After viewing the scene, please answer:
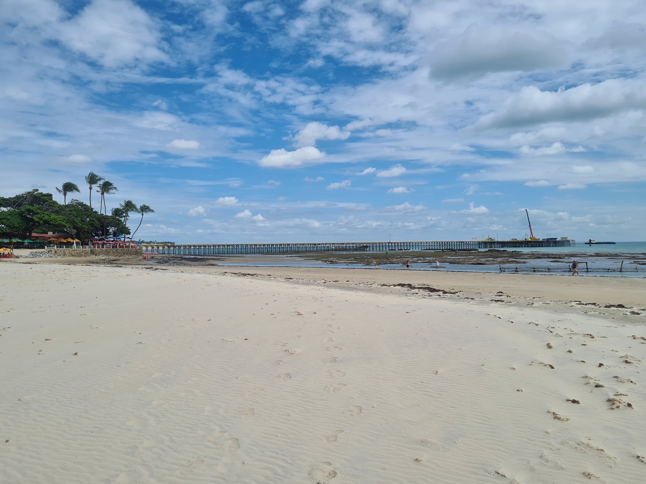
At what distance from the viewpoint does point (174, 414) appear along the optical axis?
14.4ft

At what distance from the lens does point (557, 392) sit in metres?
5.14

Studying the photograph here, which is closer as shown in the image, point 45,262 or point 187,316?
point 187,316

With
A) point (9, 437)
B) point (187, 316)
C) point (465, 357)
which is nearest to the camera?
point (9, 437)

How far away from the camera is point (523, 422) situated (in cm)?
432

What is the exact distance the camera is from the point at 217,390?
512cm

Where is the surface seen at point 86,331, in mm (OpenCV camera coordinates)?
(-5092, 1932, 8125)

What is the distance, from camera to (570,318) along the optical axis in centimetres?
1051

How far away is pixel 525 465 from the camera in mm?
3502

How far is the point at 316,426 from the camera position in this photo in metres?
4.23

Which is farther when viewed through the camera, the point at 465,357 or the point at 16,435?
the point at 465,357

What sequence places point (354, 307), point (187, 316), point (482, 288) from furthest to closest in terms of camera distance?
1. point (482, 288)
2. point (354, 307)
3. point (187, 316)

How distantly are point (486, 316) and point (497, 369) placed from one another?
4.78m

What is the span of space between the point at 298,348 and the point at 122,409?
3178 millimetres

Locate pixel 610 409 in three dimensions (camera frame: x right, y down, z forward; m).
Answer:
(3.48, 2.02, 4.57)

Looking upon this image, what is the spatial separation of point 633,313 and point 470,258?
42.2 meters

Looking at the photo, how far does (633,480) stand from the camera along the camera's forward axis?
10.8ft

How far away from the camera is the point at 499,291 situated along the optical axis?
1803cm

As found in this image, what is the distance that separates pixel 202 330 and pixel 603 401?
7089 mm

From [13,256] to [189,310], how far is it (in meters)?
43.8

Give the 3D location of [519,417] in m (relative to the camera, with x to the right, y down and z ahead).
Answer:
(2.31, 2.06, 4.44)

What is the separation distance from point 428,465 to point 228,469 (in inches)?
72.6

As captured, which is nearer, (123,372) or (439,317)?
(123,372)
